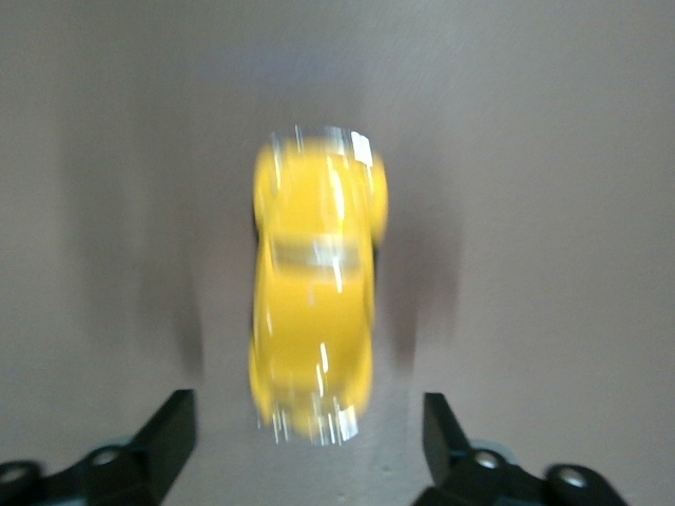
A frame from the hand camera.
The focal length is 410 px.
How far away does the surface at x=510, y=370 sit from the point where this was shot? around 17.5cm
Give me the direct distance from the surface at x=269, y=237 to the surface at x=160, y=443. around 7.0cm
Let me know the depth of the surface at x=521, y=407. around 17.7cm
From where this photo was taken, how far away is the surface at x=650, y=85? around 16.2cm
